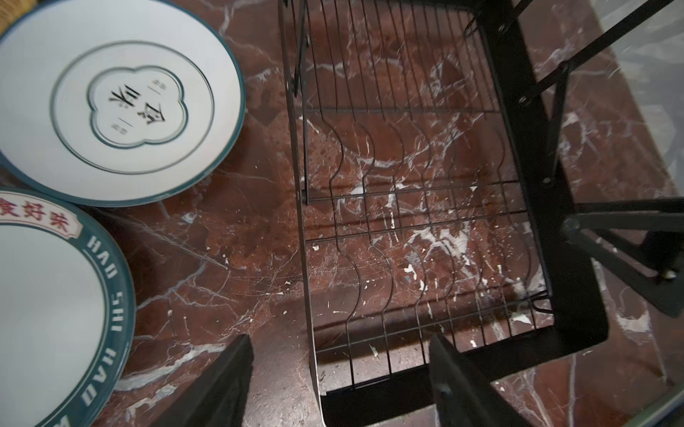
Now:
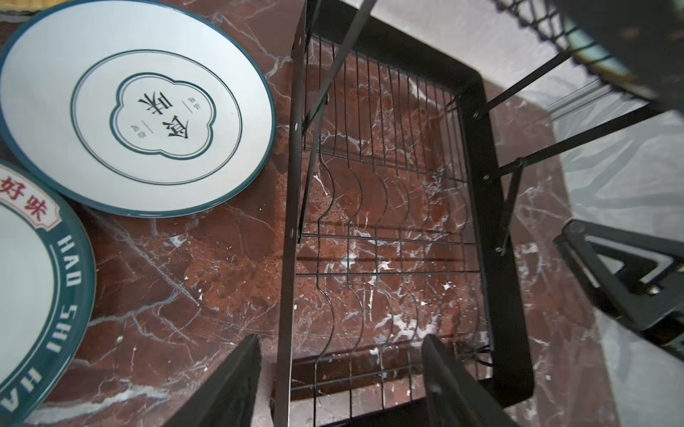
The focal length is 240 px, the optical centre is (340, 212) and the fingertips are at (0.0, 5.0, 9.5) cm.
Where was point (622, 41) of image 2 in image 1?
out of view
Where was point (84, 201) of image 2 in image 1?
[93, 203]
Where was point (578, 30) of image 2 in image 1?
out of view
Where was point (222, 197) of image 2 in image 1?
[212, 164]
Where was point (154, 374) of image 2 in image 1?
[208, 334]
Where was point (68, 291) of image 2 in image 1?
[111, 282]
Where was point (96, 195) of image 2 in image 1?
[101, 196]
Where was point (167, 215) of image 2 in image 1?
[168, 194]
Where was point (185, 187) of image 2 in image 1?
[177, 166]
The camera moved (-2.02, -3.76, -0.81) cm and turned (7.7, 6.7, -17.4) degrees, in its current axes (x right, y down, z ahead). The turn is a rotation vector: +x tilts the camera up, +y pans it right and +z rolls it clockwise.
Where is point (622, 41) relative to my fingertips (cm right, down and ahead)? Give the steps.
Match in image 1: out of view, so can't triangulate
Estimated depth: about 7.9 cm
Right of the camera: about 9.3 cm
Down from the camera: about -5.3 cm
From the fingertips = (right, down, depth) - fingertips = (9.3, -5.3, 7.9) - (0.0, 5.0, 9.5) = (9.3, -10.3, -1.6) cm
If I closed now, would that point be between the fingertips? no
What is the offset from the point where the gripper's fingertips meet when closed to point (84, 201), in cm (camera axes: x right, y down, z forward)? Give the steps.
Match in image 1: (93, 203)
Lens distortion: small
Corrected for the turn = (93, 203) rotated by (-7.7, -6.7, 17.4) degrees = (45, 149)
Shift in y = 149 - 201 = -52 px
Pixels from centre = 149 - 212 = -63 px
Depth = (focal length * move down - pixels from centre * move ahead) / shift = (240 * (-3.76) - (-63) * (-0.81)) / (-52) = (-902.4 - 51.03) / (-52) = -953.43 / (-52) = 18.3 cm
Right of the camera = (x - centre x) * depth / focal length = (84 - 340) * 18.3 / 240 = -19.5 cm
Down from the camera = (y - centre y) * depth / focal length = (201 - 212) * 18.3 / 240 = -0.8 cm
From the fingertips = (right, down, depth) - fingertips = (-19.5, -0.8, 18.3) - (0.0, 5.0, 9.5) = (-19.5, -5.8, 8.8) cm
If I closed now, would that point be between the fingertips? no
